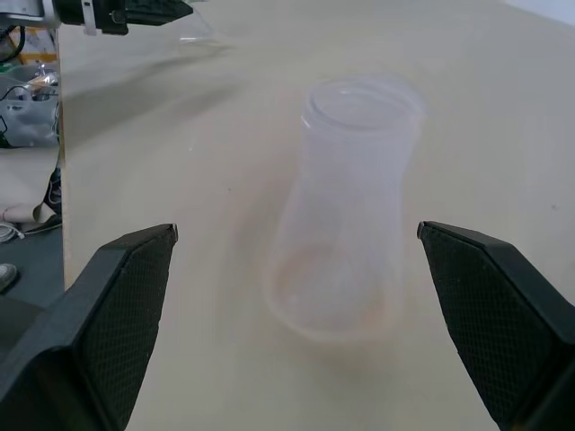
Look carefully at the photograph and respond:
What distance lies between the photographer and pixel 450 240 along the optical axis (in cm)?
8.6

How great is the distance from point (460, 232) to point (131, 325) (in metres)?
0.076

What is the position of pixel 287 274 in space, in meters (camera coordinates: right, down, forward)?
(0.002, 0.033, 0.201)

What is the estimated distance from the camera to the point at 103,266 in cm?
6.8

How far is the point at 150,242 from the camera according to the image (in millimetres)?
81

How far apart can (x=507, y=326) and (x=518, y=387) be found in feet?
0.034

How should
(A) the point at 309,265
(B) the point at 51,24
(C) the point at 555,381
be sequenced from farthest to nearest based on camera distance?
(B) the point at 51,24 → (A) the point at 309,265 → (C) the point at 555,381

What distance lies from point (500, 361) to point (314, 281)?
132 mm

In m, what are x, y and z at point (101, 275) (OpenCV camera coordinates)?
(-0.034, 0.011, 0.065)

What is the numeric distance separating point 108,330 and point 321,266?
15.1cm

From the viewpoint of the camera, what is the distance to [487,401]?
70 millimetres

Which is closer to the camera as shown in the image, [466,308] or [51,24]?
[466,308]

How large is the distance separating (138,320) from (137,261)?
0.012m

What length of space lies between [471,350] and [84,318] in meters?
0.076

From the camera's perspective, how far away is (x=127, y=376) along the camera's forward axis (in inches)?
2.67

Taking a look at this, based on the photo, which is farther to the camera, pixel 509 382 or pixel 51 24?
pixel 51 24

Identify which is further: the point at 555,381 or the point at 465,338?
the point at 465,338

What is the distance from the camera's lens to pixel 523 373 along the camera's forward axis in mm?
62

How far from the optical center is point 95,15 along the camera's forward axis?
330mm

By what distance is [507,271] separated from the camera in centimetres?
6.7

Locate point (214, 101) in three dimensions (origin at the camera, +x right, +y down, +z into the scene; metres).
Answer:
(-0.068, -0.114, 0.354)

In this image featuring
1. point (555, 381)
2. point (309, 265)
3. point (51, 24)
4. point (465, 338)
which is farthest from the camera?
point (51, 24)

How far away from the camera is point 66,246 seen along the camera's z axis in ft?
0.717
